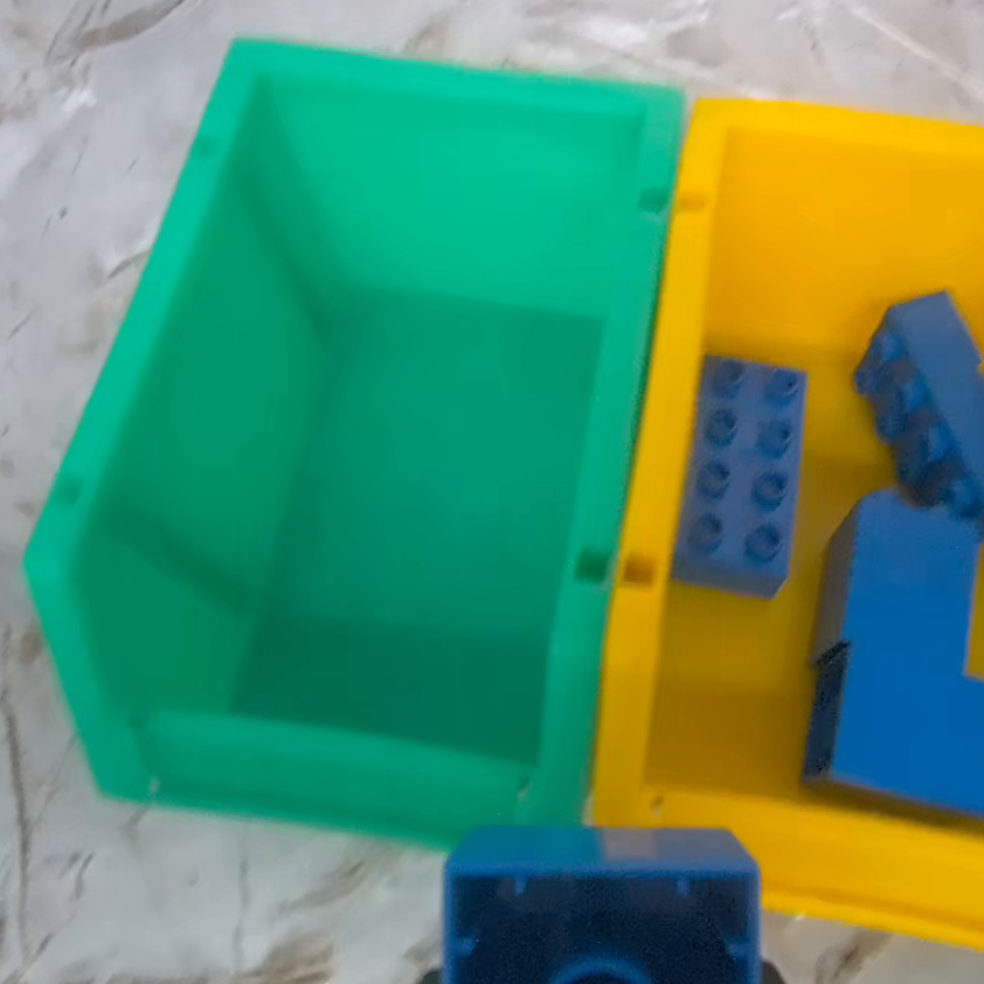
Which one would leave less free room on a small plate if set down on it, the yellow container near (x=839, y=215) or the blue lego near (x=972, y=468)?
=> The yellow container.
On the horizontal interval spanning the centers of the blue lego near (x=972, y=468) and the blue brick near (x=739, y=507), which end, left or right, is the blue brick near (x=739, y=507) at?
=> Left.
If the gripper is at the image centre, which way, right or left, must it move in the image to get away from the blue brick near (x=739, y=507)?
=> Left.
